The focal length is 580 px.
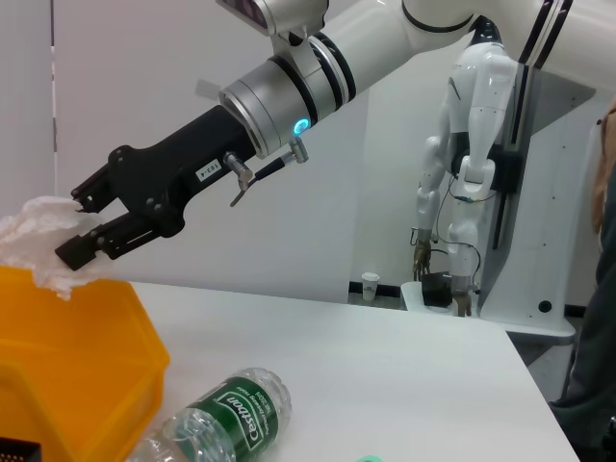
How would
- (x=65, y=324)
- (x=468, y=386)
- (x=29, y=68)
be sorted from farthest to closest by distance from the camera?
1. (x=29, y=68)
2. (x=468, y=386)
3. (x=65, y=324)

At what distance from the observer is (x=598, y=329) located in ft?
4.656

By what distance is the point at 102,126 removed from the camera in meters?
0.754

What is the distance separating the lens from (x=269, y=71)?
418 millimetres

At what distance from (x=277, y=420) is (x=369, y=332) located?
268 millimetres

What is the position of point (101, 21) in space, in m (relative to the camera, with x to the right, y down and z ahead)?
(-0.245, -0.259, 0.725)

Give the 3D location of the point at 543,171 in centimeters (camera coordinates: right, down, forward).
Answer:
(75.6, -19.1, 185.0)

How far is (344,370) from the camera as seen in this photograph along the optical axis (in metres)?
0.595

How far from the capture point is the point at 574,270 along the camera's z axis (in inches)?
97.08

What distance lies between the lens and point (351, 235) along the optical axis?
772mm

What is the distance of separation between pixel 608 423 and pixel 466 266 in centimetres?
56.2

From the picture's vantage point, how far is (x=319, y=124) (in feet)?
2.423

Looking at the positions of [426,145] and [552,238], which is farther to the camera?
[426,145]

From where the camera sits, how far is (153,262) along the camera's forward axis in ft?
2.606

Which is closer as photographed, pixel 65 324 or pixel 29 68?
pixel 65 324

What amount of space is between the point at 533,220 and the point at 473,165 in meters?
0.308

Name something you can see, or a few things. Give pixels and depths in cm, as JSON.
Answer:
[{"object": "trash can", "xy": [78, 361], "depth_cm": 46.3}, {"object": "paper ball", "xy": [34, 242], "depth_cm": 42.1}]
